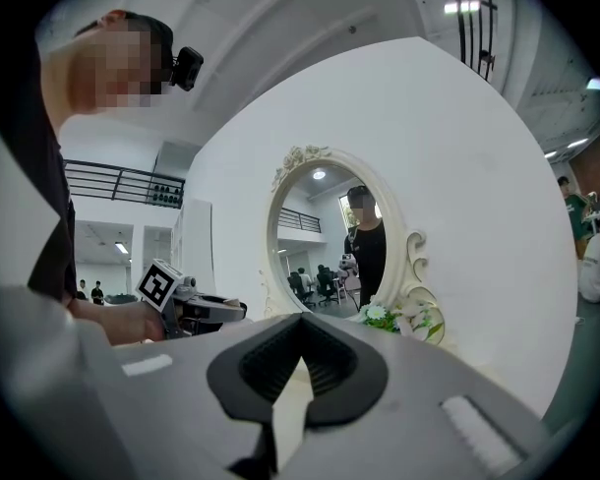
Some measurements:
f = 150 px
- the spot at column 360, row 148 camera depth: 40.4 centimetres
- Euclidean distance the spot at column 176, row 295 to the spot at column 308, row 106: 85.1 centimetres
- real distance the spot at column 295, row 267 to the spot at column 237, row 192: 67.3 centimetres
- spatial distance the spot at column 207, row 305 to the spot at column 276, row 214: 48.7 centimetres
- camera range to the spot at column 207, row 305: 21.4 centimetres
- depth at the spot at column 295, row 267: 58.3 centimetres
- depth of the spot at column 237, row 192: 92.2 centimetres
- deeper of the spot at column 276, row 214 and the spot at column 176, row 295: The spot at column 276, row 214
